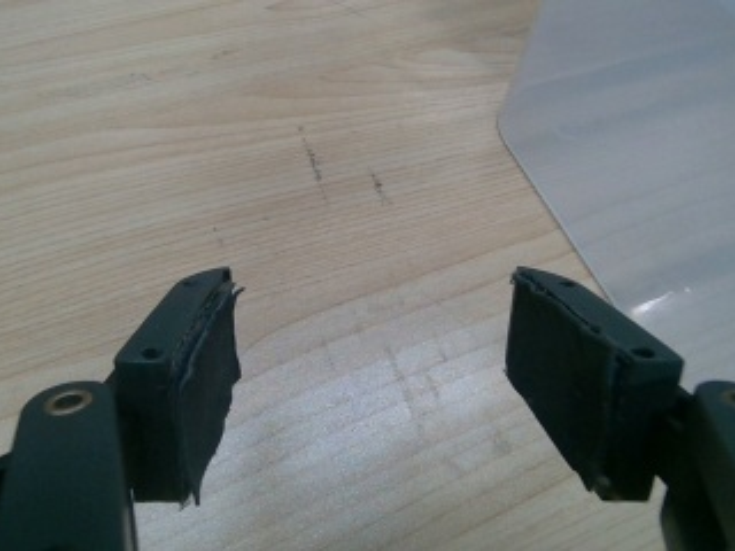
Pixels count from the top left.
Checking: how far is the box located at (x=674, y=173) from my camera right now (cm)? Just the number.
14.4
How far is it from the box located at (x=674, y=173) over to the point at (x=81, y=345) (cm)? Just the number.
18.5
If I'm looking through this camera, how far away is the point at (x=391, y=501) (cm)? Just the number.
14.3
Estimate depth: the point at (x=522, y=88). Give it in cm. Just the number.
19.3
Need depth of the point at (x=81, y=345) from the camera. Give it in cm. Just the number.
15.5
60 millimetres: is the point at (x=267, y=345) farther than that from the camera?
yes
